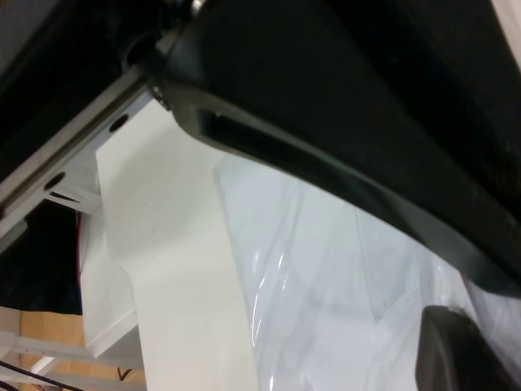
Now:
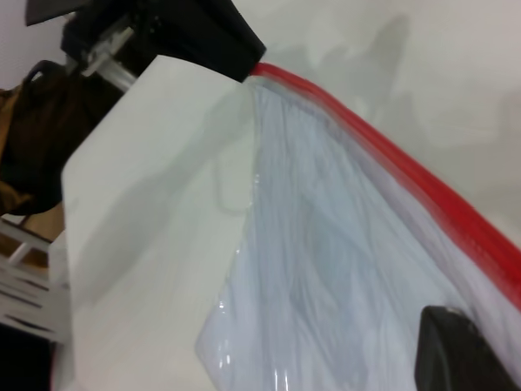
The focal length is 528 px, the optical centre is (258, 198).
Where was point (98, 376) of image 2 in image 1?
[132, 255]
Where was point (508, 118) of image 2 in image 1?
out of view
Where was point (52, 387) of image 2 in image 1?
[78, 256]
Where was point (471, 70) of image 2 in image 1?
out of view
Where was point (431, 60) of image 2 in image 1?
out of view
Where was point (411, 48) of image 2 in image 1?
out of view
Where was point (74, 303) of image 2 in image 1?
[102, 176]
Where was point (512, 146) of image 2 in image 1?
out of view
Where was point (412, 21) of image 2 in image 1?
out of view
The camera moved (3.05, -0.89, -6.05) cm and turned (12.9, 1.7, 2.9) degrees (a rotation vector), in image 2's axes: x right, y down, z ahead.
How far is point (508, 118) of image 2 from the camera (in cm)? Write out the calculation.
Match in image 1: out of view, so can't triangulate
Depth by eye ≈ 31.6 cm
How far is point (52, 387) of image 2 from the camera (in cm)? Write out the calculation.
Match in image 1: (78, 256)
Lens distortion: small
Corrected for the turn = (78, 256) rotated by (-12.9, -1.7, -2.9) degrees = (56, 393)
Shift in y = 393 - 387 = 6 px, too small to triangulate
Depth by eye ≈ 103.3 cm
